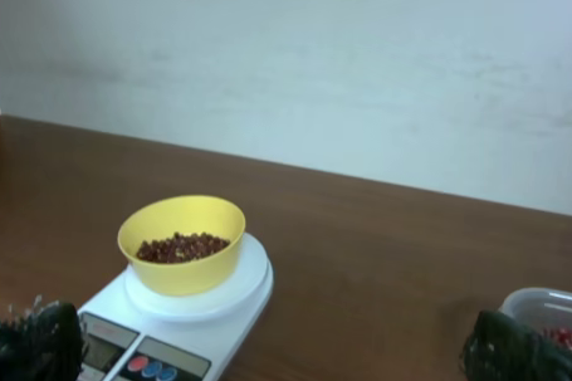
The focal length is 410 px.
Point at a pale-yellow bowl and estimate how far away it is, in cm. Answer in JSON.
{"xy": [186, 215], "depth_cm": 44.6}
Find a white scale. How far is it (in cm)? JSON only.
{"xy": [164, 340], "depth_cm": 34.8}
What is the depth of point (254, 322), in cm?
39.5
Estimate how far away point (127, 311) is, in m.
0.377
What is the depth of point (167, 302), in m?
0.366
